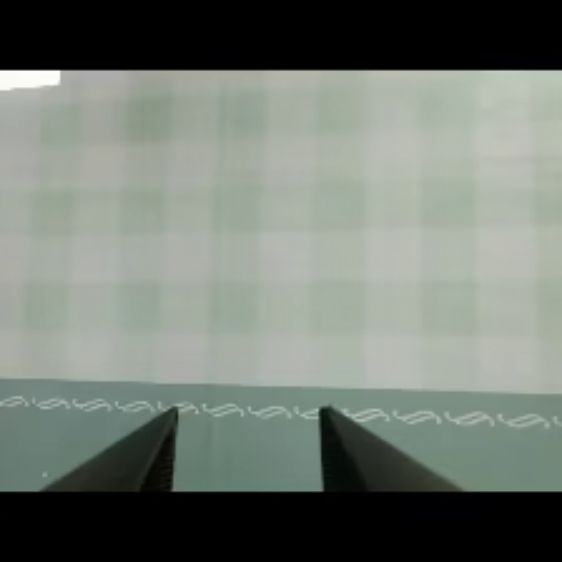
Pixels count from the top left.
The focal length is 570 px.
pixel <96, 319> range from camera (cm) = 46.6
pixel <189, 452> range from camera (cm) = 43.1
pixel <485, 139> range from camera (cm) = 42.5
